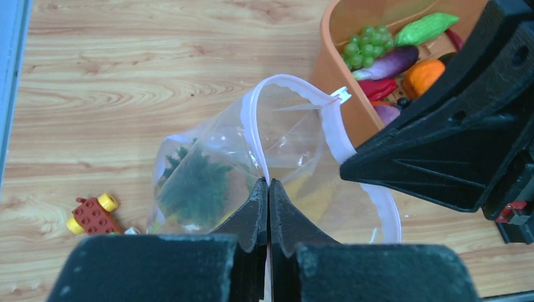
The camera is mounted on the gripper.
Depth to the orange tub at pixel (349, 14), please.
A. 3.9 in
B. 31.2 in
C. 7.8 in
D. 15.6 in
D

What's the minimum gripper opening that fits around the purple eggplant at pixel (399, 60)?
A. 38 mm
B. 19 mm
A

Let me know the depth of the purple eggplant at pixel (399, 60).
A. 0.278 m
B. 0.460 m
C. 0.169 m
B

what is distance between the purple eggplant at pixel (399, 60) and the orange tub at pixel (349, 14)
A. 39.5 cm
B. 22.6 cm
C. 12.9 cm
C

